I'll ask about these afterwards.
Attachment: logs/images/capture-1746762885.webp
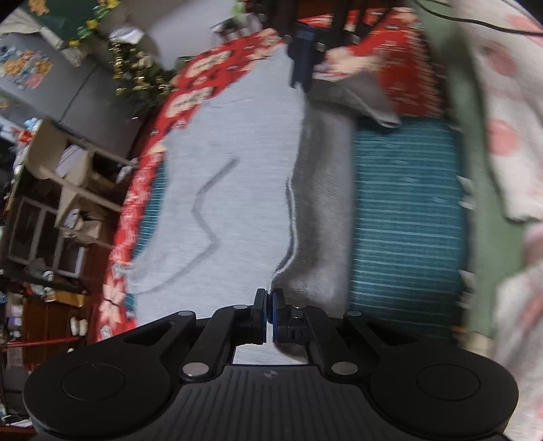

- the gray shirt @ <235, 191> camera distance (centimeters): 30.9
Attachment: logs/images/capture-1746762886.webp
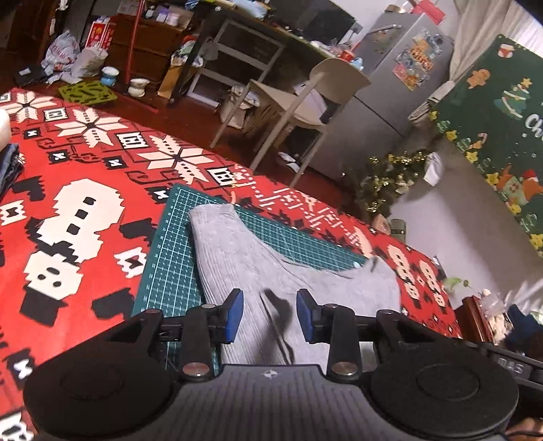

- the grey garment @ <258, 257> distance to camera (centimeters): 21.5
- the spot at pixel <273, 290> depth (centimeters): 20.3
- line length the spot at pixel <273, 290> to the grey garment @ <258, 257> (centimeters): 3.1
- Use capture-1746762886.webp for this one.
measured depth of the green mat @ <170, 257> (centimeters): 20.0
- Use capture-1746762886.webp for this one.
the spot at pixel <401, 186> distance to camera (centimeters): 142.3
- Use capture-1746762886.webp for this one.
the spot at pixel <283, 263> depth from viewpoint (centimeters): 24.7
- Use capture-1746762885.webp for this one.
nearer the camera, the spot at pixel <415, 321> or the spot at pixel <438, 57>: spot at pixel <415, 321>
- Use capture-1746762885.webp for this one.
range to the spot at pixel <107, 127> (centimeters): 133.2
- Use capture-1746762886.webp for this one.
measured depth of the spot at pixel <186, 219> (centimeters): 23.6
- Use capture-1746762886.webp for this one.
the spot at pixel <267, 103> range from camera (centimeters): 146.6
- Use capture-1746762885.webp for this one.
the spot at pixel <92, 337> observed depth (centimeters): 123.6
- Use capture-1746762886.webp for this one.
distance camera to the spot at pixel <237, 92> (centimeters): 145.1
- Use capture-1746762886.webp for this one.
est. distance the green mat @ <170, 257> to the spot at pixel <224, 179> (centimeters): 14.8
